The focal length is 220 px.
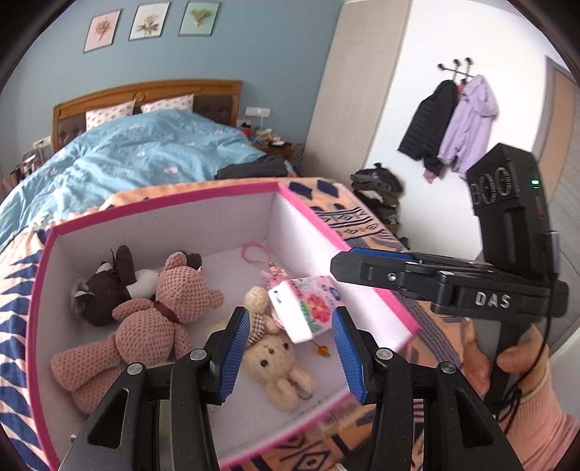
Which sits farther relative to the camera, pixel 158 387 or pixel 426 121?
pixel 426 121

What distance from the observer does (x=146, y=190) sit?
349 millimetres

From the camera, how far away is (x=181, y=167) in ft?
2.501

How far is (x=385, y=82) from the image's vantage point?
4.017 ft

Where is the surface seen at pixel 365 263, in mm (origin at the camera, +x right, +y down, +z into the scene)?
(43, 5, 124)

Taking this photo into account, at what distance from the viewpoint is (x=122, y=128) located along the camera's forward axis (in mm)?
903

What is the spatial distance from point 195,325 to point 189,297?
1.73 inches

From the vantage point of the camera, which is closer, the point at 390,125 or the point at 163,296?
the point at 163,296

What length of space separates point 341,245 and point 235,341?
14.5 cm

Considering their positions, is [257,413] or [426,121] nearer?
[257,413]

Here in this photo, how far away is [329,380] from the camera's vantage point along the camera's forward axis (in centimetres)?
19.8

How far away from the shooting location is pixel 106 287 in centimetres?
15.8

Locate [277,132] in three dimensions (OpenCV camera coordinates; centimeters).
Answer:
(-14.4, -123.1, 201.0)

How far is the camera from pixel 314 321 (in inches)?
6.76

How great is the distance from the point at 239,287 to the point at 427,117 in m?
1.510

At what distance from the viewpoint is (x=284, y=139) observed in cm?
209.4

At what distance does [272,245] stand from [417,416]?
297mm
